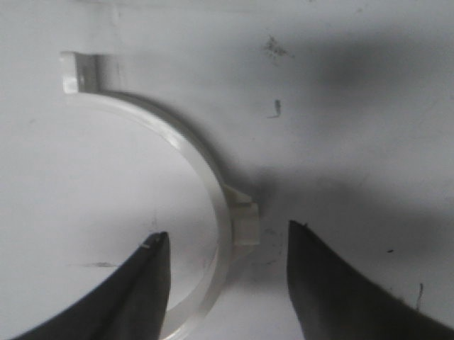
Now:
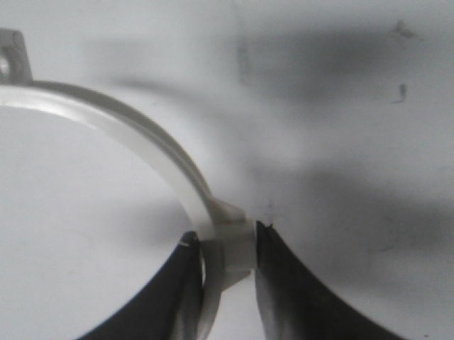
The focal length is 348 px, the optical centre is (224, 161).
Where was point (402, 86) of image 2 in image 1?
[277, 102]
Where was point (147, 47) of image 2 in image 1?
[25, 62]
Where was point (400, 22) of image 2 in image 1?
[272, 40]
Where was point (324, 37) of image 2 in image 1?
[199, 54]
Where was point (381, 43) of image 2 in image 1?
[254, 60]
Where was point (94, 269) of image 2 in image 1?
out of view
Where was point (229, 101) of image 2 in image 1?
[110, 116]
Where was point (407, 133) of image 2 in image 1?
[285, 147]
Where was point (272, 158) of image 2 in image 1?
[157, 172]
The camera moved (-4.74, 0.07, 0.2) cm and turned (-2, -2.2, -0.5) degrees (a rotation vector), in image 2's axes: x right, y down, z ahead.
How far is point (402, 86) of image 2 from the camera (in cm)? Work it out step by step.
Same point in image 1: (277, 102)
Lens distortion: small
With the camera's turn undone = (277, 102) rotated by (2, 2.2, 0.5) degrees = (292, 90)
Disparity in x = 292 - 402 = -110 px
Pixels from centre = 292 - 224 = 68 px
Depth = (focal length * move right - pixels from centre * move ahead) / disparity = (348 * (-4.74) - 68 * 0.2) / (-110) = (-1649.52 - 13.6) / (-110) = -1663.12 / (-110) = 15.1 cm
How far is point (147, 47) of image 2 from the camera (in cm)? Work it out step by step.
Same point in image 1: (25, 62)
Lens distortion: small
With the camera's turn undone = (25, 62) rotated by (2, 2.2, 0.5) degrees = (41, 49)
Disparity in x = 41 - 147 = -106 px
Pixels from centre = 41 - 224 = -183 px
Depth = (focal length * move right - pixels from centre * move ahead) / disparity = (348 * (-4.74) - (-183) * 0.2) / (-106) = (-1649.52 - (-36.6)) / (-106) = -1612.92 / (-106) = 15.2 cm
